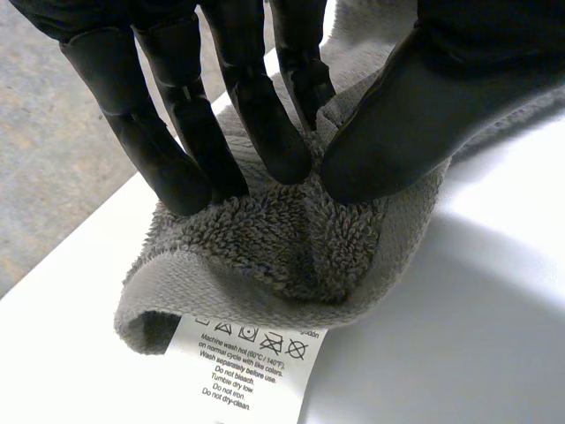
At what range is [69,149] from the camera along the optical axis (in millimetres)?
539

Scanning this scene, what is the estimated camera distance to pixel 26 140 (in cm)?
51.3

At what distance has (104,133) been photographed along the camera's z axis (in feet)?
1.820

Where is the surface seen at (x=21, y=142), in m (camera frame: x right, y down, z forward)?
(-0.389, -0.107, 0.510)

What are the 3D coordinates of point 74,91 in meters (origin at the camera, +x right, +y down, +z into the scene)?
(-0.317, -0.188, 0.522)

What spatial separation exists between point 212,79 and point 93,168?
0.820ft

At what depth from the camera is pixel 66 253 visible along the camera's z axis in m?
0.482

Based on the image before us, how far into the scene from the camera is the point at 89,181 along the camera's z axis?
1.850 ft

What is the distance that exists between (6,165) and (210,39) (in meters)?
0.373

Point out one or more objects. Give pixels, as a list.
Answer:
- white care label (248, 366)
- towel (282, 248)

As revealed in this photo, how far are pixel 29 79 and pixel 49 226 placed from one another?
0.224 meters

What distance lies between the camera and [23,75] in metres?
0.490

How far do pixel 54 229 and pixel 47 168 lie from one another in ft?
0.326

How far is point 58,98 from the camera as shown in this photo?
51.5 cm

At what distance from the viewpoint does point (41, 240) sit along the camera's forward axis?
555 mm
